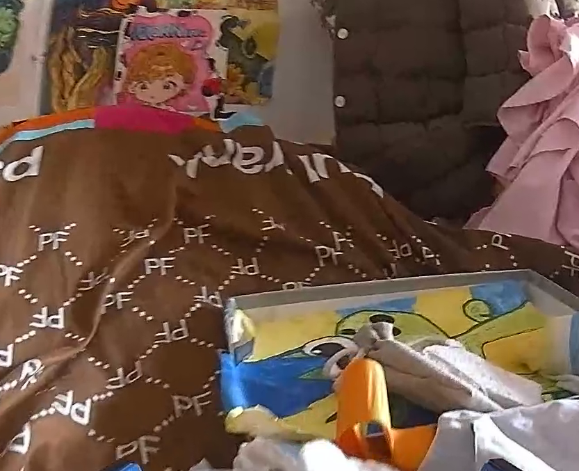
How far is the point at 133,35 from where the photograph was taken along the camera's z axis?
1082mm

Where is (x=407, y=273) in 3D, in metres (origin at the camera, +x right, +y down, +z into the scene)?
(0.145, 0.045, 0.630)

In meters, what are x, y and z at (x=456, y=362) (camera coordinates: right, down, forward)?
(0.125, 0.092, 0.366)

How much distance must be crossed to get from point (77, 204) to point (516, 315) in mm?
530

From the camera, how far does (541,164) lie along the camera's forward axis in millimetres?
620

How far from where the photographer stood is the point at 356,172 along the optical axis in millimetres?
789

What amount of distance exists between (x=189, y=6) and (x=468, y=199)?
76.6 centimetres

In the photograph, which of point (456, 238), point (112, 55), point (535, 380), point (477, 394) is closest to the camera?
point (477, 394)

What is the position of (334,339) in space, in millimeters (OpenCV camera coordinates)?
(45, 102, 508)

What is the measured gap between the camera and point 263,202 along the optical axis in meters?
0.68

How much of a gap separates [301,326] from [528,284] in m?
0.28

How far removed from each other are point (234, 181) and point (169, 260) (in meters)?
0.17

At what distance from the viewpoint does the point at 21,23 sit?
983mm

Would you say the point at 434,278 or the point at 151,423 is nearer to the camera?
the point at 151,423

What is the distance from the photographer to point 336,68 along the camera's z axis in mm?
999

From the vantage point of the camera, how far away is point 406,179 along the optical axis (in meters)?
0.90

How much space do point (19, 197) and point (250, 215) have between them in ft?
0.96

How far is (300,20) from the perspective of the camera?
1226mm

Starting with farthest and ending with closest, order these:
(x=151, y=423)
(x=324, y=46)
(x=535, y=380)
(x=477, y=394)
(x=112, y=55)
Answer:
1. (x=324, y=46)
2. (x=112, y=55)
3. (x=535, y=380)
4. (x=151, y=423)
5. (x=477, y=394)

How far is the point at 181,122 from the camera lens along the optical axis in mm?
805

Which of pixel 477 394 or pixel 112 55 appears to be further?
pixel 112 55

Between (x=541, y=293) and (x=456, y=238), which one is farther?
(x=456, y=238)

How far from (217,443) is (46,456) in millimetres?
123
